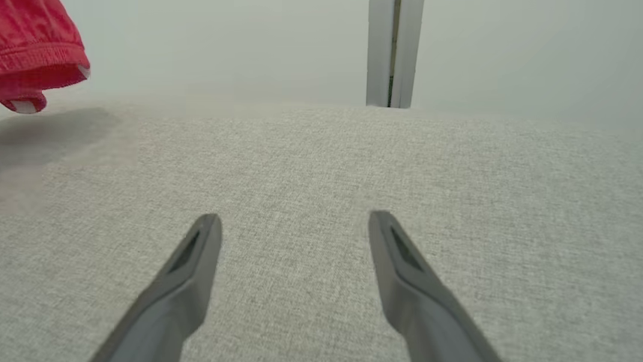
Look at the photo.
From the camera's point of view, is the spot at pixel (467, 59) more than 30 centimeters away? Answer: Yes
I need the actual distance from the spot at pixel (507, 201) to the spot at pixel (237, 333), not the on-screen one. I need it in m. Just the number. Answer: 0.157
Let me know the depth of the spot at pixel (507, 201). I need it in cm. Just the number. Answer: 21.1
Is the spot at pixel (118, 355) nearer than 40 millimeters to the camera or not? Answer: No
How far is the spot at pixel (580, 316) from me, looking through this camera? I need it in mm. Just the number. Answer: 151
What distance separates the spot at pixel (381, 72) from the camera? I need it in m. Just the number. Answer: 0.629
